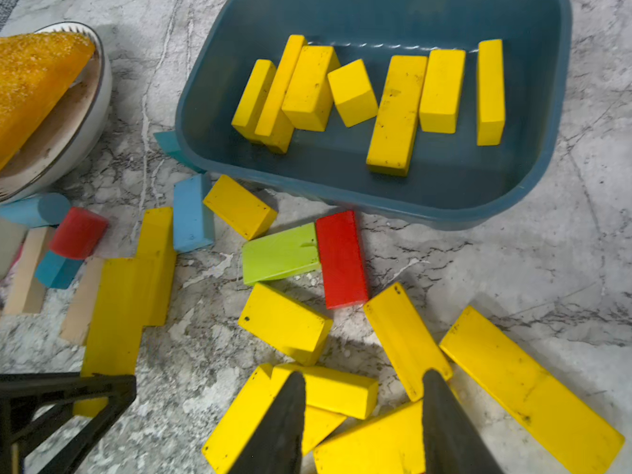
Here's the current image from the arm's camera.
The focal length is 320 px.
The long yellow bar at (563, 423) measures 0.029 metres across.
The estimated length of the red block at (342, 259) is 0.060 metres.
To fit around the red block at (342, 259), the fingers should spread 0.031 metres.
